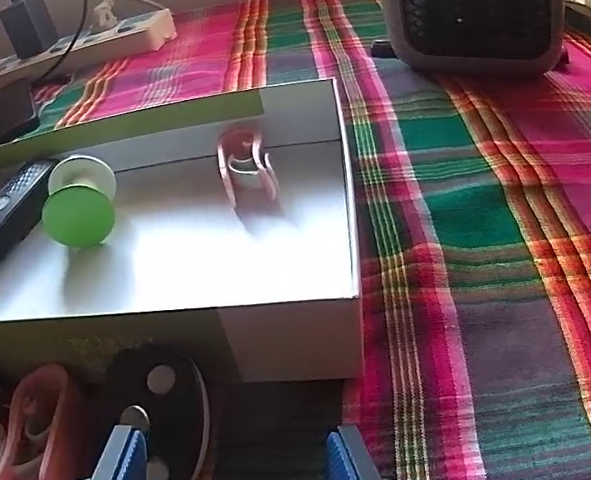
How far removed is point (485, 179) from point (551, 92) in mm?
122

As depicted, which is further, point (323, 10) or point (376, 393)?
point (323, 10)

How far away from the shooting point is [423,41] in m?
0.299

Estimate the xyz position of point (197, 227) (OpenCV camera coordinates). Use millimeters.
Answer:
(-42, -6, 221)

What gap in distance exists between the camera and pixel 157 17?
0.476 meters

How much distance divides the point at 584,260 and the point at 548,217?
27 millimetres

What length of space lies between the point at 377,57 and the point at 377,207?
7.39 inches

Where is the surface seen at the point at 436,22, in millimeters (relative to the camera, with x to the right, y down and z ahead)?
(89, -135, 289)

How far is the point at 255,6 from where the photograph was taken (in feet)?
1.762

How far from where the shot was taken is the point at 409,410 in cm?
14.2

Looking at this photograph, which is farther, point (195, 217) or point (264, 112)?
point (264, 112)

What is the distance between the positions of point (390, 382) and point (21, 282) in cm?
17.0

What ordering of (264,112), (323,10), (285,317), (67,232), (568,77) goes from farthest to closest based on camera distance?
(323,10), (568,77), (264,112), (67,232), (285,317)

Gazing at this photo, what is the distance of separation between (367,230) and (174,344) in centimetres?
9.5

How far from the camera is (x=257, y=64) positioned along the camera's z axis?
1.233 ft

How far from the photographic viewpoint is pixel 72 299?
19.8 centimetres

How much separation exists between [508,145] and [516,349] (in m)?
0.127

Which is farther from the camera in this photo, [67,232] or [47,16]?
[47,16]

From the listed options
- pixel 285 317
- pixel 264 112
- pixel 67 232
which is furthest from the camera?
pixel 264 112

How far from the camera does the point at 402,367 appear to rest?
15.4 centimetres

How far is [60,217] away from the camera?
211 mm

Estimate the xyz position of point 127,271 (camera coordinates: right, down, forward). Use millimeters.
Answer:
(-70, 12, 207)

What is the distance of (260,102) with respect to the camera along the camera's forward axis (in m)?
0.248
